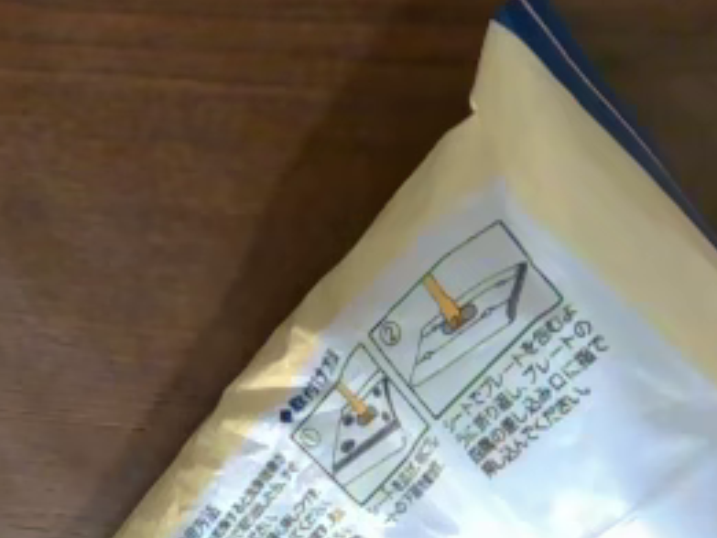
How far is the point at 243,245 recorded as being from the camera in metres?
0.186

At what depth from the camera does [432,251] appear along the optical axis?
0.507 feet

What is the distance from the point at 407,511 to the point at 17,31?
0.122m

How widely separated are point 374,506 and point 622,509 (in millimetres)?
50

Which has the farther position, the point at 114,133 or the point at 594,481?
the point at 114,133

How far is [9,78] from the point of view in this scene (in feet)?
0.581

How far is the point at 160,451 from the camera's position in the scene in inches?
7.93

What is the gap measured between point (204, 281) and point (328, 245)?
2.8 centimetres

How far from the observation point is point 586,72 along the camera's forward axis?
6.15 inches

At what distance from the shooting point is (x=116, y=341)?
0.636 feet

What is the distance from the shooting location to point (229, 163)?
0.181 metres

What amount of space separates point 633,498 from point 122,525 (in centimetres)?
11.8

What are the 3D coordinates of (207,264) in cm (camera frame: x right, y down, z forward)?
(-3.2, -0.1, 18.7)

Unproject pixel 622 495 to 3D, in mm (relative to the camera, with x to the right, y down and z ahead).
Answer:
(38, 33, 137)

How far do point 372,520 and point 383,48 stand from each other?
0.294 feet

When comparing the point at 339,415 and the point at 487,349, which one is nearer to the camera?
the point at 487,349

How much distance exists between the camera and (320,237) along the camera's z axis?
184 millimetres

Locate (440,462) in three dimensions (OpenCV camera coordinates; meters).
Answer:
(0.013, 0.033, 0.157)

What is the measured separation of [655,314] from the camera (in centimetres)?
13.8

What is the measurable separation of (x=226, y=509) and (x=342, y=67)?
93 millimetres

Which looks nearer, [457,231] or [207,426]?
[457,231]
